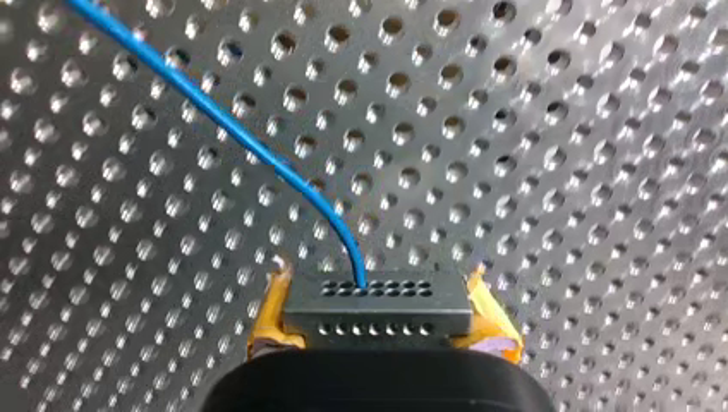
distance from camera to the table @ (557, 172) (cm): 21.7
proximity winner the connector @ (378, 304) vs the spot at pixel (570, 182): connector @ (378, 304)
depth reading for the spot at pixel (447, 254) (cm): 23.7
estimated depth of the spot at pixel (361, 30) (cm): 18.9
farther target (the spot at pixel (352, 280), the spot at pixel (404, 42)): spot at pixel (404, 42)
